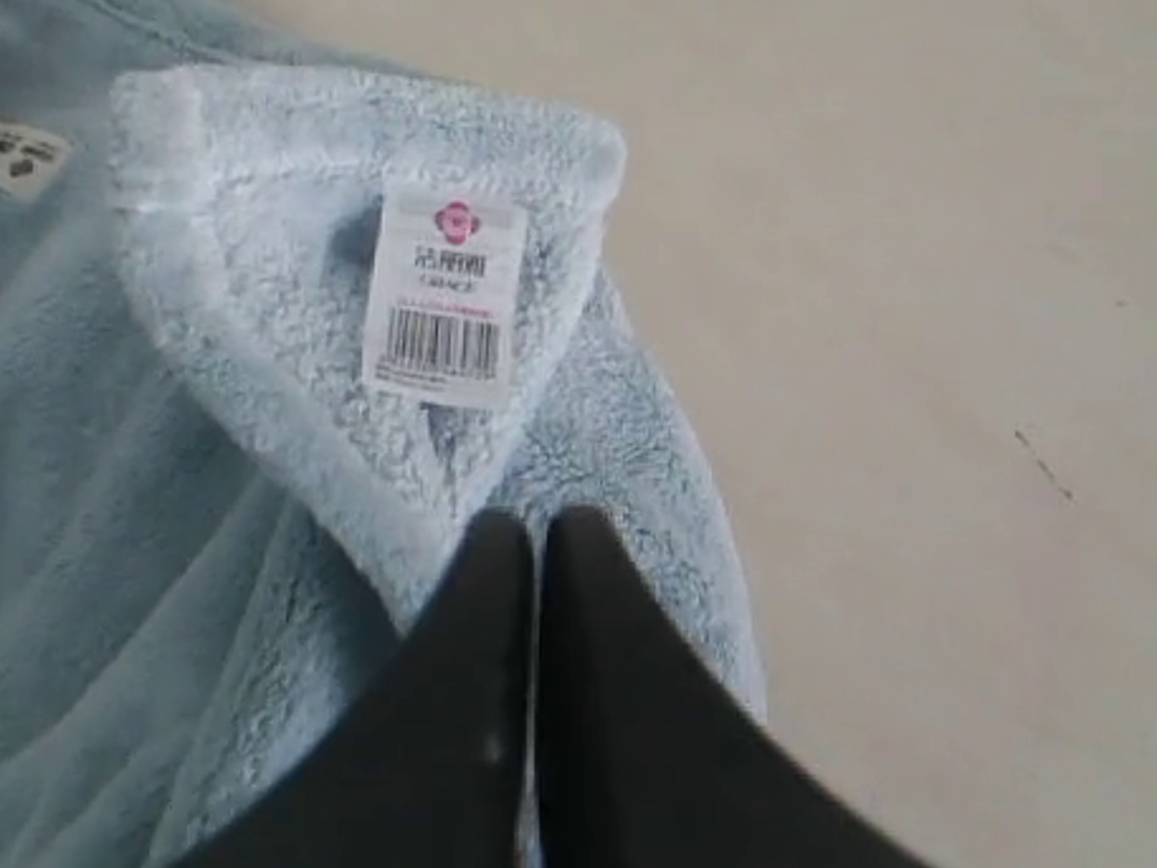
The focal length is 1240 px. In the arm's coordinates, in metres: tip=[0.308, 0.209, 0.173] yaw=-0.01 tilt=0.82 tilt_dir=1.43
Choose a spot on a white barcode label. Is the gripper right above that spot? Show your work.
White barcode label: at (441, 302)
Going straight down, the gripper lands at: (416, 756)
Gap right in the image ≈ -0.005 m (as if seen from straight overhead; perspective puts the point's pixel right of the landing spot)
Gap up in the image ≈ 0.080 m
Image right, in the arm's axes = (cos(yaw), sin(yaw)) = (cos(-0.01), sin(-0.01)) = (1.000, -0.010)
Image up, in the arm's axes = (-sin(yaw), cos(yaw)) = (0.010, 1.000)
Move = gap right · image right + gap up · image up = -0.005 · (1.000, -0.010) + 0.080 · (0.010, 1.000) = (-0.004, 0.080) m
New position = tip + move = (0.308, 0.209) + (-0.004, 0.080) = (0.304, 0.289) m
Distance to move = √((-0.004)² + 0.080²) = 0.080 m
Lined up (within 0.02 m)? 0.080 ≥ 0.02, so no
